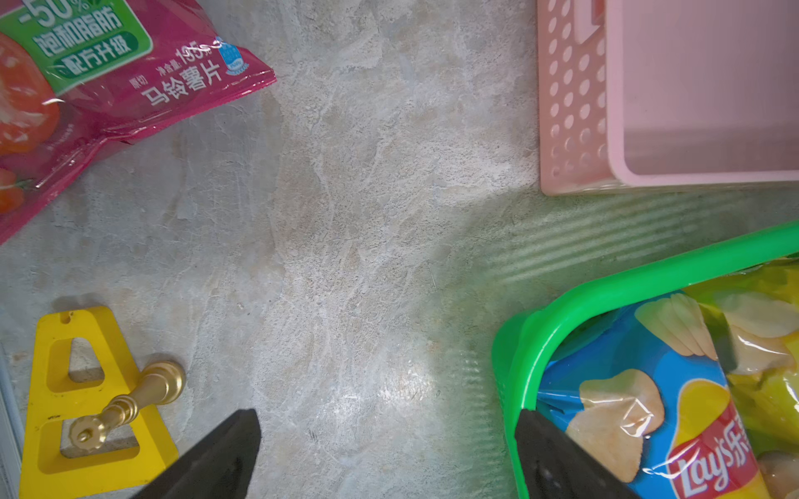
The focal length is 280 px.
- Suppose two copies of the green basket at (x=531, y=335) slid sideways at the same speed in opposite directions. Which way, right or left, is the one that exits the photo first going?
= right
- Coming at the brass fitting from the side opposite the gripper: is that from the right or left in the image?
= left
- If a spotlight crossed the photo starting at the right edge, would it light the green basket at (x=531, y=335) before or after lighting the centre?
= before
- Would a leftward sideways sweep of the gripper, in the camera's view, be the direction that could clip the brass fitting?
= yes
